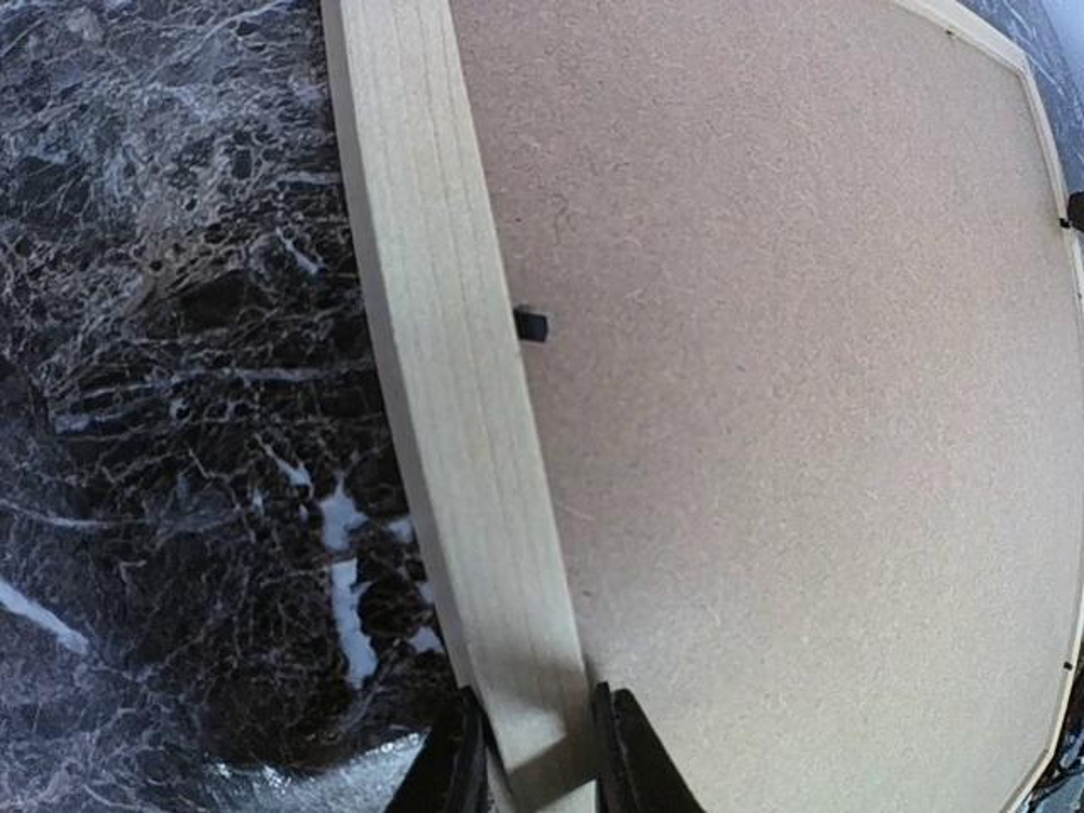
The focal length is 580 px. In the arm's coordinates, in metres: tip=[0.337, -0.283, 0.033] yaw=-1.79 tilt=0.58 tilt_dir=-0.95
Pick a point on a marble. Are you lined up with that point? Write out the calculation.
Marble: at (221, 634)
Spot straight below the gripper: (541, 716)
Error right in the image ≈ -0.054 m
Error up in the image ≈ 0.015 m
Image right, in the arm's axes = (cos(yaw), sin(yaw)) = (cos(-1.79), sin(-1.79)) = (-0.217, -0.976)
Image up, in the arm's axes = (-sin(yaw), cos(yaw)) = (0.976, -0.217)
Move = error right × image right + error up × image up = -0.054 × (-0.217, -0.976) + 0.015 × (0.976, -0.217) = (0.026, 0.049) m
New position = tip + move = (0.337, -0.283) + (0.026, 0.049) = (0.363, -0.234) m
Distance to move = √(0.026² + 0.049²) = 0.055 m
Lined up (within 0.02 m)? 0.055 ≥ 0.02, so no
